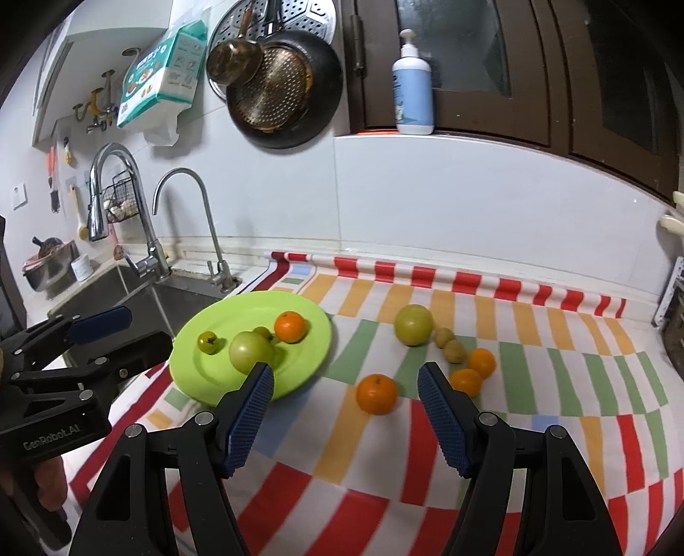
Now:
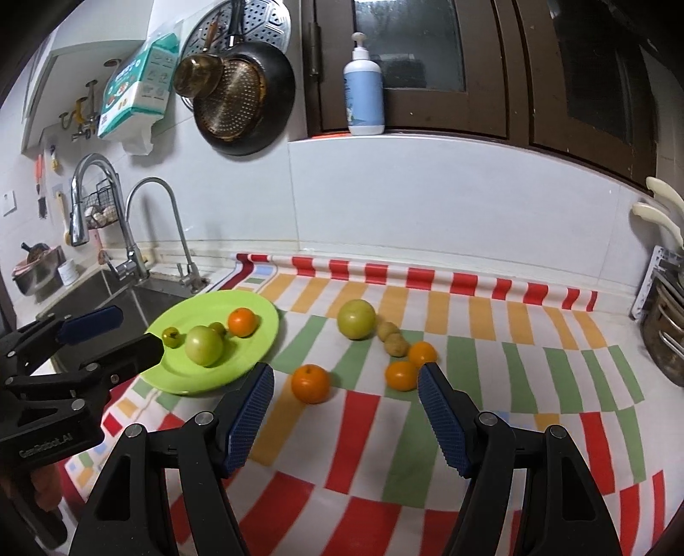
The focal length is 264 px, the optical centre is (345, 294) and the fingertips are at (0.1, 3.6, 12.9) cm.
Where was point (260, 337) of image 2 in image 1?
[310, 343]
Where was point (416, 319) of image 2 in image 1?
[467, 325]
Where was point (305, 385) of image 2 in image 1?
[372, 395]
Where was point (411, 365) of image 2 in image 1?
[474, 372]
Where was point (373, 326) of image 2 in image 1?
[430, 333]
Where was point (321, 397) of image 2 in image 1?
[389, 408]
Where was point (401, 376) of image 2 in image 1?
[465, 383]
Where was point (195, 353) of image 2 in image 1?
[243, 362]
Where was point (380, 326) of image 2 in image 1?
[437, 332]
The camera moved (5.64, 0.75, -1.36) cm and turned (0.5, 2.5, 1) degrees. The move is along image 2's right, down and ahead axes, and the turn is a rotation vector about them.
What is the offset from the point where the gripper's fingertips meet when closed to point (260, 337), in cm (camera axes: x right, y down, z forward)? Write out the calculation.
Same point in image 1: (310, 343)
Lens distortion: too large to triangulate
Depth by eye: about 32.6 cm
Right of the camera: about -11.0 cm
Down from the camera: about 5.5 cm
From the fingertips = (right, down, depth) - fingertips = (-11.0, 5.5, 32.6) - (0.1, 3.6, 12.9) = (-11.1, 1.9, 19.7) cm
Between the fingers? no
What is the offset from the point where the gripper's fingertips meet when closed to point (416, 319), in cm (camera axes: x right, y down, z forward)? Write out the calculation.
Same point in image 1: (467, 325)
Lens distortion: too large to triangulate
Depth by eye: about 36.2 cm
Right of the camera: about 10.0 cm
Down from the camera: about 3.5 cm
From the fingertips = (right, down, depth) - fingertips = (10.0, 3.5, 36.2) - (0.1, 3.6, 12.9) = (9.9, -0.1, 23.3) cm
Between the fingers? no
